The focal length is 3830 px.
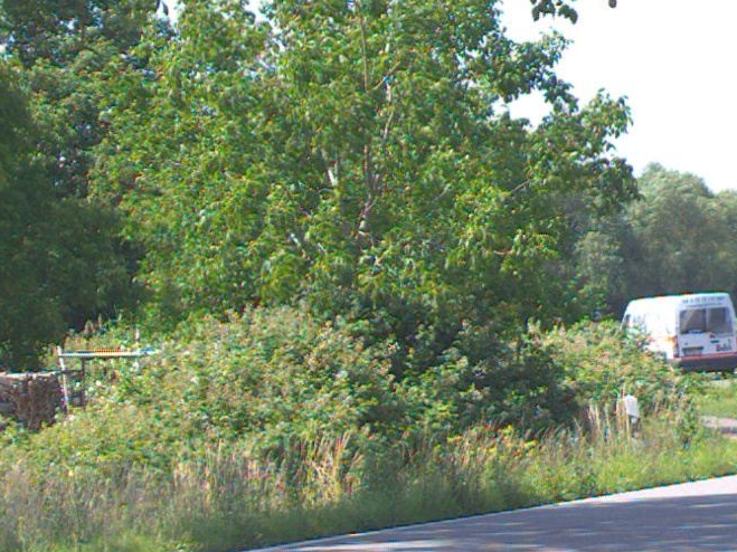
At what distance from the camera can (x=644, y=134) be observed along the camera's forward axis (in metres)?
53.8

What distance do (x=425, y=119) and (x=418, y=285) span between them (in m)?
5.74

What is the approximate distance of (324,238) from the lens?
188 feet

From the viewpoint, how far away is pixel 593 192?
57379 millimetres

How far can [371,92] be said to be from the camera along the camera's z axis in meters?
53.0

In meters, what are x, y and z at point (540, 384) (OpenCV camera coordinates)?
(2.38, 1.49, 52.86)

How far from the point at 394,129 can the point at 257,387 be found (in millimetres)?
9179

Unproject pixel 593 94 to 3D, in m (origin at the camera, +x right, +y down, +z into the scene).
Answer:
(3.31, -2.66, 56.51)

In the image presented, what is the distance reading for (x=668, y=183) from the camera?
57.0 m

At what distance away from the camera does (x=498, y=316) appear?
5361cm

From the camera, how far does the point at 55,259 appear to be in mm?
71737

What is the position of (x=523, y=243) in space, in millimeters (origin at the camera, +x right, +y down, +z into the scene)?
(2087, -436, 51294)

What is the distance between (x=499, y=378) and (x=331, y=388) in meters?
6.47

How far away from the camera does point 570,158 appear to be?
52.1 meters

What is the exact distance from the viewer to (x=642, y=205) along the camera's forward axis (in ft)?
188
